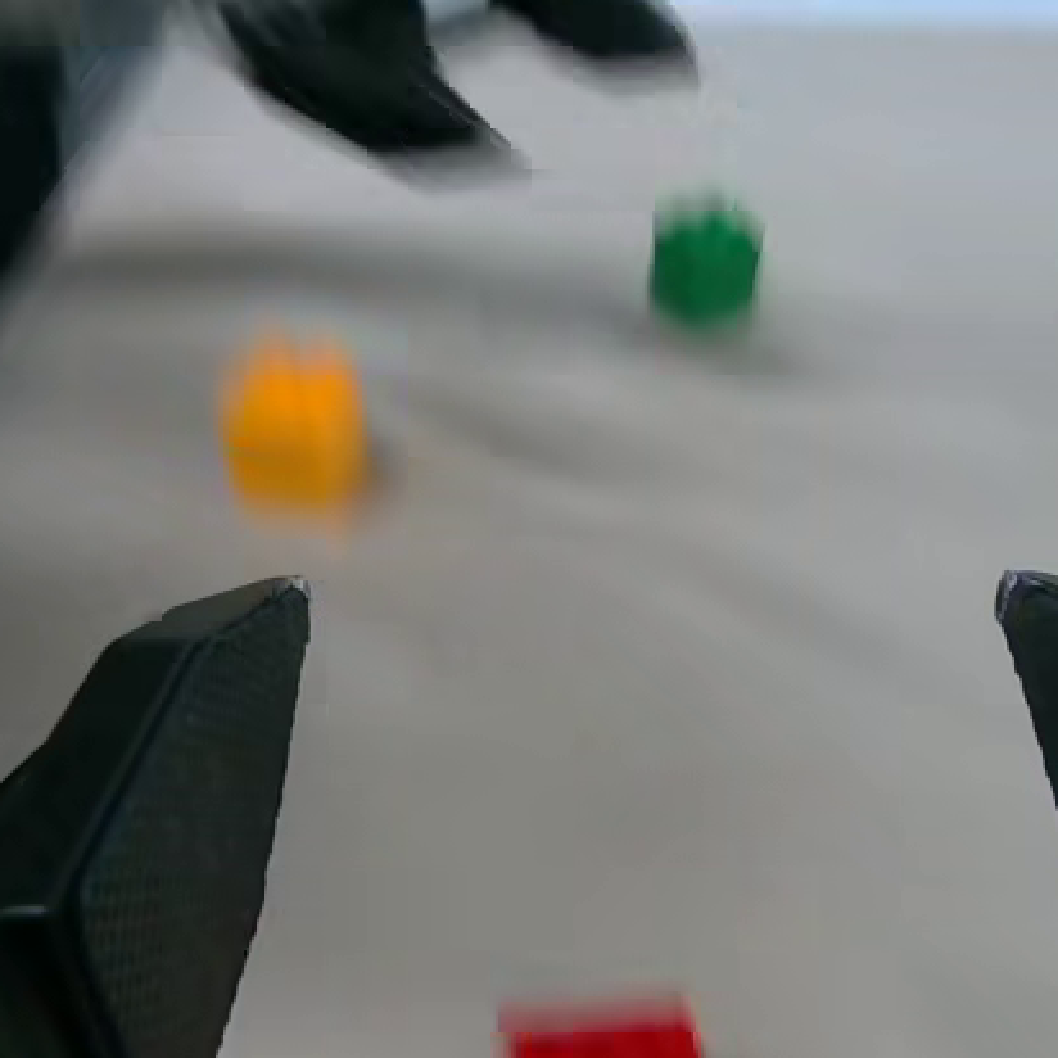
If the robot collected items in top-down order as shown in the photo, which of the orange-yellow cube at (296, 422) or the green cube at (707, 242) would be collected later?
the orange-yellow cube
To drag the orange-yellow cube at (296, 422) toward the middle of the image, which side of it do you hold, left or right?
right
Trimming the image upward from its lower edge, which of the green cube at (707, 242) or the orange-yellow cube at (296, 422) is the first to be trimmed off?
the orange-yellow cube
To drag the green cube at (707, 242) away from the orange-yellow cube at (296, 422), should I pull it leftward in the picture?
no
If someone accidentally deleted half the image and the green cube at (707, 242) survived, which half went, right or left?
left
